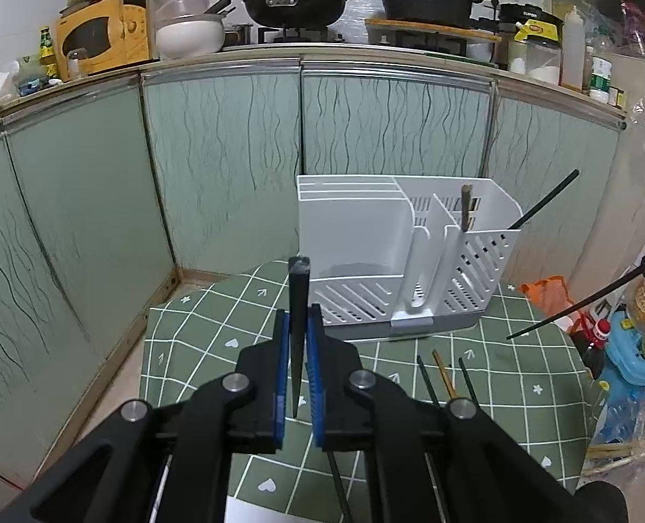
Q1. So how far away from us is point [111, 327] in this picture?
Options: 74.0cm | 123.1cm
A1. 74.0cm

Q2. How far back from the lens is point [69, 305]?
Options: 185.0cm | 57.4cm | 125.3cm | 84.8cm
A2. 57.4cm

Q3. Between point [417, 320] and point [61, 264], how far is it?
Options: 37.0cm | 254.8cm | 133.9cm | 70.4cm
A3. 70.4cm

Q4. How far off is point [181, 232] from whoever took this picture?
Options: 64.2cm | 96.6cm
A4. 96.6cm

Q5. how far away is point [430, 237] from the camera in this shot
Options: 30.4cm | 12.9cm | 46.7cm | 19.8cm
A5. 30.4cm

